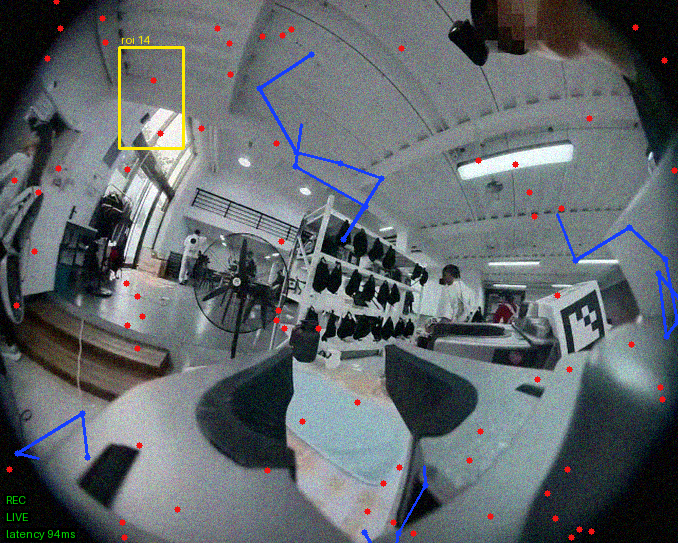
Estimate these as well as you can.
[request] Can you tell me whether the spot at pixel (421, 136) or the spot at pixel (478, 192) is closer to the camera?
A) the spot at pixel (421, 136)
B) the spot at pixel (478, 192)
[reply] A
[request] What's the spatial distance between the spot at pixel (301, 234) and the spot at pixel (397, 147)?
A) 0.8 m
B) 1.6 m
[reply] B
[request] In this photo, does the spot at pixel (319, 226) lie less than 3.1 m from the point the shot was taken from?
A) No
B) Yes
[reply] B
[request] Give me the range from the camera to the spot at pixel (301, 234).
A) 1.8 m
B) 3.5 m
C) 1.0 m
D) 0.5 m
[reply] A
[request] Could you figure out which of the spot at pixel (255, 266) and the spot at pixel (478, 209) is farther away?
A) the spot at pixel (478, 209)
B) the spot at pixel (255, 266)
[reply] A
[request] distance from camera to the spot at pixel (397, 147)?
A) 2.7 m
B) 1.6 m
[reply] B
